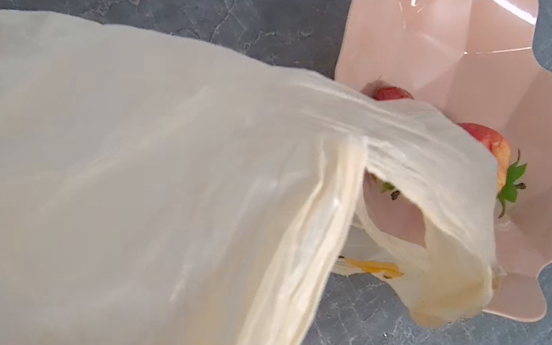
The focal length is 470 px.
Of the two, the pink bowl seen at column 464, row 43 and pixel column 81, row 0, which is closest to the camera? Answer in a sentence.
=> The nearer one is pixel column 81, row 0.
Find the distance between pixel column 501, row 131 and the camera. I need it in cm. Tell me briefly.
=> Depth: 45.4 cm.
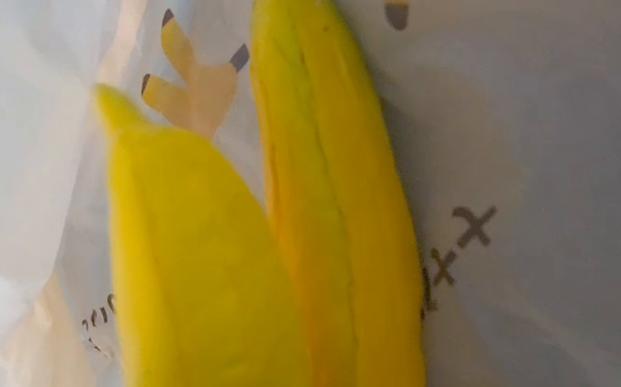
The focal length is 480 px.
Of the two, pixel column 481, row 367 and the yellow banana seen at column 202, row 354, which is closest to the camera? Answer in a sentence.
=> The nearer one is the yellow banana seen at column 202, row 354.
Find the distance between pixel column 349, row 385 and the camera. I need it in cm. Tell me briefly.
=> Depth: 9.6 cm.
